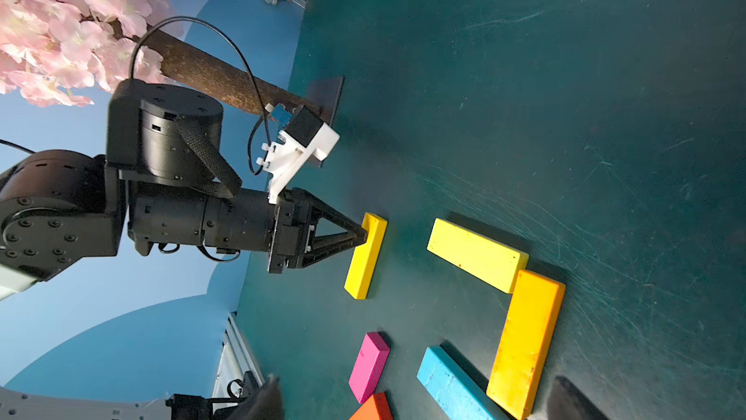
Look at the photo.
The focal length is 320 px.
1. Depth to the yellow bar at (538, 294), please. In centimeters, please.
21.1
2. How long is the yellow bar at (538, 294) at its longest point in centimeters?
8.9
